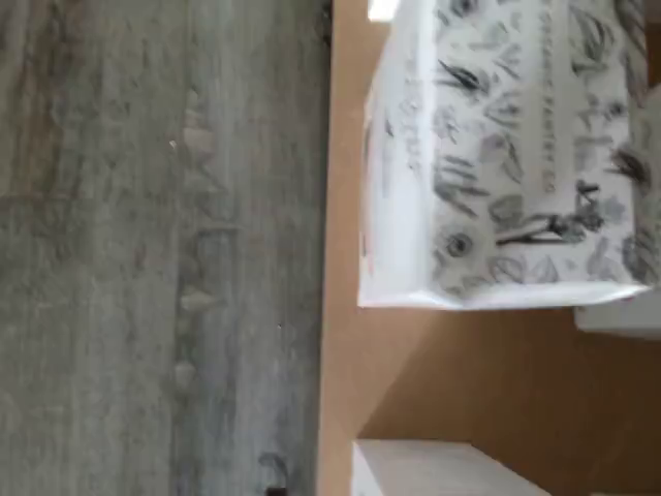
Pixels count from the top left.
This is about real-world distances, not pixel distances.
**Question:** Compute the norm of the vector from pixel (290, 316) to pixel (216, 255).
**Answer:** 6.4 cm or so.

**Question:** Estimate the camera's range to pixel (160, 239).
**Answer:** Depth: 41.4 cm.

**Question:** Depth estimate for pixel (485, 162), please.
**Answer:** Its depth is about 17.5 cm.

**Question:** How far does pixel (290, 316) lie from the point of view of this shot?
**Answer:** Estimated at 41.8 cm.

**Question:** what's the real distance pixel (160, 239) to pixel (136, 431)
**Answer:** approx 12.4 cm

